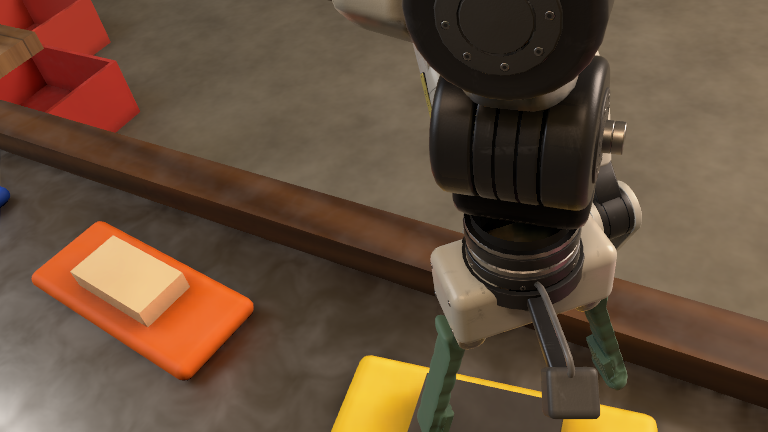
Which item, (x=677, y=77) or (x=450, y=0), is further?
(x=677, y=77)

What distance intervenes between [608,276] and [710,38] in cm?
231.9

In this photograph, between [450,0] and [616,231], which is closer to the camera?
[450,0]

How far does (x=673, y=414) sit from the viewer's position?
599 mm

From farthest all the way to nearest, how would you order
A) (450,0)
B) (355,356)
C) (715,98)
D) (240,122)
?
(240,122), (715,98), (355,356), (450,0)

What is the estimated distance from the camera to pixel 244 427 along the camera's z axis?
64.8 cm

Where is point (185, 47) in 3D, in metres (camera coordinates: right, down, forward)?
(-0.820, -0.696, 2.859)

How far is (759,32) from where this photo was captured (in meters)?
2.37

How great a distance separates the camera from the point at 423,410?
0.49m

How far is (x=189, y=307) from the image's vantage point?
73.4 centimetres

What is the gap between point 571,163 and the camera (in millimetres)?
295

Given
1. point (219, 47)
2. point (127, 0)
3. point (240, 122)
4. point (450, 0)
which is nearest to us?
point (450, 0)

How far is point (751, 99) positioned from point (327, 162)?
1327 millimetres

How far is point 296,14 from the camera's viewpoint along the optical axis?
292.6 cm

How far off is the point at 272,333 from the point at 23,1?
2983 millimetres

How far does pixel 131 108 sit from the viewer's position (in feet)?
8.28

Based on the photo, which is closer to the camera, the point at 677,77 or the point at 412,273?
the point at 412,273

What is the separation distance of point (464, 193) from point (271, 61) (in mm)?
2467

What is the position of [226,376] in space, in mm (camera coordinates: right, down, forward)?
(-157, 160, 692)

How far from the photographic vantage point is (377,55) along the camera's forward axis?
2609 millimetres

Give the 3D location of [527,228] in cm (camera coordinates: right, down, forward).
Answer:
(8.4, 0.7, 40.4)

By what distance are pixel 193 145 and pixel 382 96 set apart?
67.2 centimetres

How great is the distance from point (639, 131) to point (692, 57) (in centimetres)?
44.2
